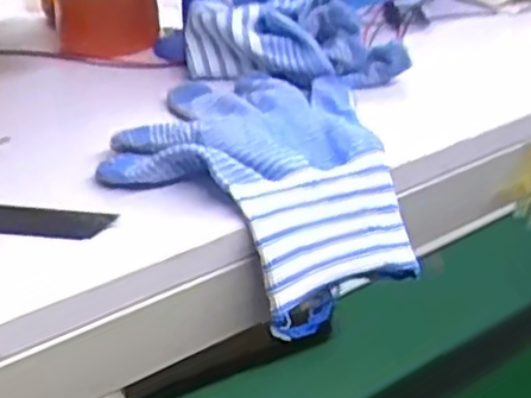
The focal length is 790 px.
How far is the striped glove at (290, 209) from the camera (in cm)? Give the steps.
Edge pixels: (184, 82), (321, 327)
Actual span: about 13.8 cm
Span in pixels = sqrt((321 - 184)^2 + (327 - 82)^2) = 281 px
Distance = focal length * actual span / span in pixels = 790 * 13.8 / 281 = 38.8 cm
